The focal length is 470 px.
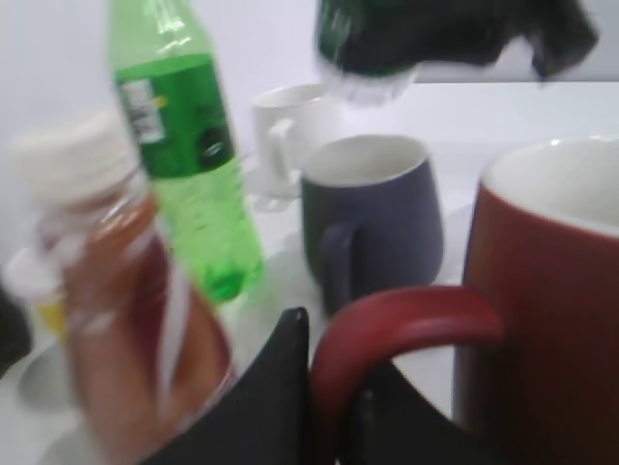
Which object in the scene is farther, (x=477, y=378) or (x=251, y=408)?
(x=477, y=378)

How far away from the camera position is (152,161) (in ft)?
0.906

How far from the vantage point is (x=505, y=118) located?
543 millimetres

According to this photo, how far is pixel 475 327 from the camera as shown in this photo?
0.082 metres

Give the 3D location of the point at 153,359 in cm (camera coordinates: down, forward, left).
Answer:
(4.5, 15.1, 4.9)

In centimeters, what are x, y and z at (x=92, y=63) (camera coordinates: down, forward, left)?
(-13.4, 42.1, 19.0)

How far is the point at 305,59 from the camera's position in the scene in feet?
2.106

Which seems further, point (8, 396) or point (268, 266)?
point (268, 266)

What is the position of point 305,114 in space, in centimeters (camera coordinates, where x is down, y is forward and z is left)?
(-8.8, 41.2, 0.4)

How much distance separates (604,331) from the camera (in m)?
0.072

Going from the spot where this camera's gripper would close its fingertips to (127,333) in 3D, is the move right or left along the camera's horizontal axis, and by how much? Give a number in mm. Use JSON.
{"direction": "left", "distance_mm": 58}

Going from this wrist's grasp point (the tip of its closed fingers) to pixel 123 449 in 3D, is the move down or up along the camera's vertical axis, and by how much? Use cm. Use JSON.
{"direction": "down", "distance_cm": 4.7}

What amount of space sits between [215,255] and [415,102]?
444 millimetres

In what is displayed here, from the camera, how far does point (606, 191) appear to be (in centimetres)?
11.7

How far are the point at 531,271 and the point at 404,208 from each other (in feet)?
0.601

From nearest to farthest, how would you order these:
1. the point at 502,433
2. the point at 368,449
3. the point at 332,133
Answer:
the point at 368,449, the point at 502,433, the point at 332,133

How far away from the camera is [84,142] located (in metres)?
0.133

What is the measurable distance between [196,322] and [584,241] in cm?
12.4

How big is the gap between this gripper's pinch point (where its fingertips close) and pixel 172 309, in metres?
0.058

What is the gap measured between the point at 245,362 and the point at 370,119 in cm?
43.2

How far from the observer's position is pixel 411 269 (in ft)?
0.898

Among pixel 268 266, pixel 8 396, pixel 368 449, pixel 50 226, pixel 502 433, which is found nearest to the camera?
pixel 368 449

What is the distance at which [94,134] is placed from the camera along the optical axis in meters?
0.135

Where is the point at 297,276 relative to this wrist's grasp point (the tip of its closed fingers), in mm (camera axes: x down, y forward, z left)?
(11, 213, 11)

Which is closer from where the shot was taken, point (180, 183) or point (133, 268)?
point (133, 268)

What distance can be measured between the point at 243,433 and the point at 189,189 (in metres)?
0.231

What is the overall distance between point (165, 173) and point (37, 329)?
158 mm
